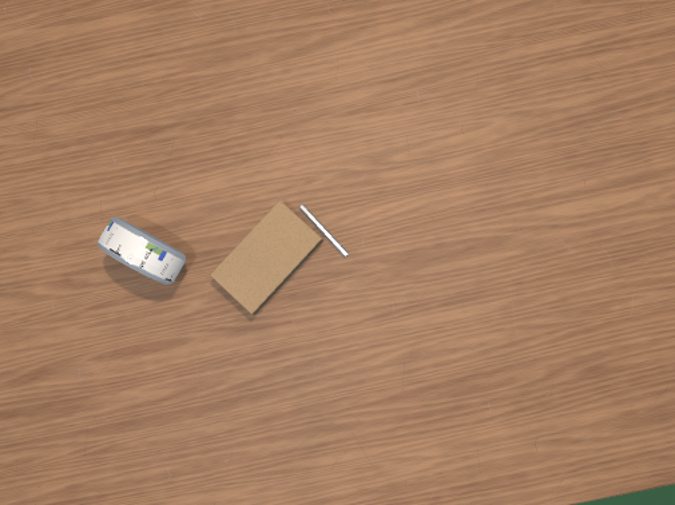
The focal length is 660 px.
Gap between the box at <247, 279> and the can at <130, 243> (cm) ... 2.8
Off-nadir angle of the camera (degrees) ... 6
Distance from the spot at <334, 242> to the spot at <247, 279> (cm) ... 10.1
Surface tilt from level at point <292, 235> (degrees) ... 0
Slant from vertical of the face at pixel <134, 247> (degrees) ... 83
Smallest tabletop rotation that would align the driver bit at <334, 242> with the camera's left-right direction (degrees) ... 47
